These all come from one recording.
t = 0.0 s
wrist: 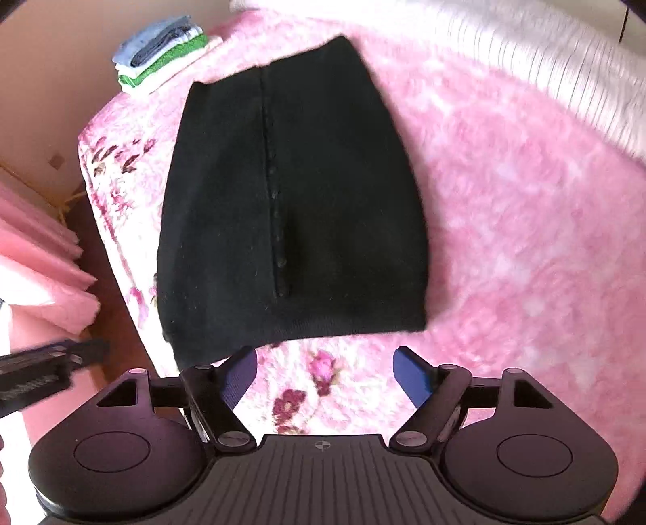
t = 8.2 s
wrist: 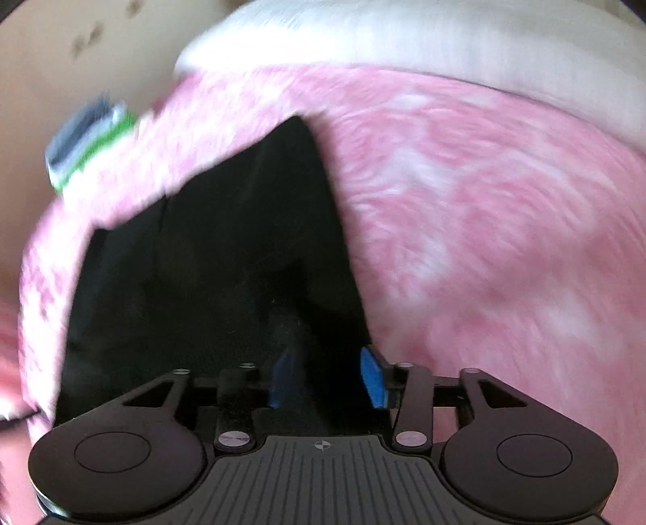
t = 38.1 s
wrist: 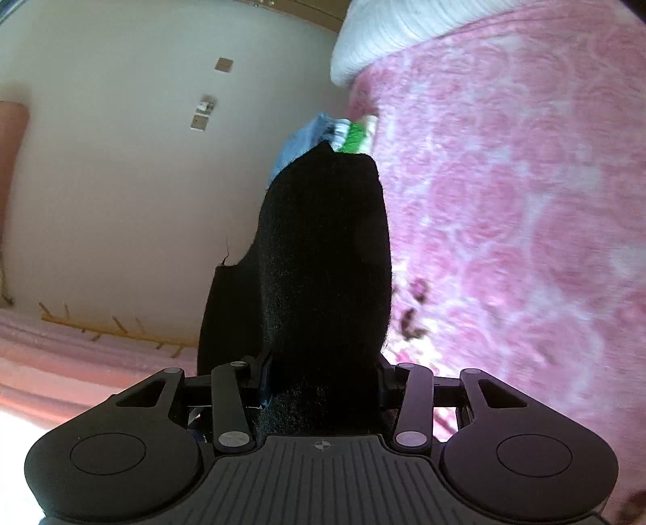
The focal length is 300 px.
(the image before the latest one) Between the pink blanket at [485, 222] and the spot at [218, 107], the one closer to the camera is the pink blanket at [485, 222].
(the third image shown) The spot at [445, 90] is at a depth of 45.8 centimetres.
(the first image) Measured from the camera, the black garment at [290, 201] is 38.2 centimetres away.
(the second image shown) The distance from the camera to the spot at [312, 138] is 28.8 centimetres.
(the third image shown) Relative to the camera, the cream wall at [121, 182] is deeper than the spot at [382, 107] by 68.1 centimetres.
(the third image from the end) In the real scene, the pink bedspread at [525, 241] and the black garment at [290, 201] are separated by 30.6 centimetres, point to point.
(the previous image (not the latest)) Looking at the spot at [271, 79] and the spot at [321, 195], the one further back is the spot at [271, 79].
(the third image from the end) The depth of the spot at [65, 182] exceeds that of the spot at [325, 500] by 122.2 centimetres.
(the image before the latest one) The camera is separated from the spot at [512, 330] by 14.8 centimetres.
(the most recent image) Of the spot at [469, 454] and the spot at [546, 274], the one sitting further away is the spot at [546, 274].
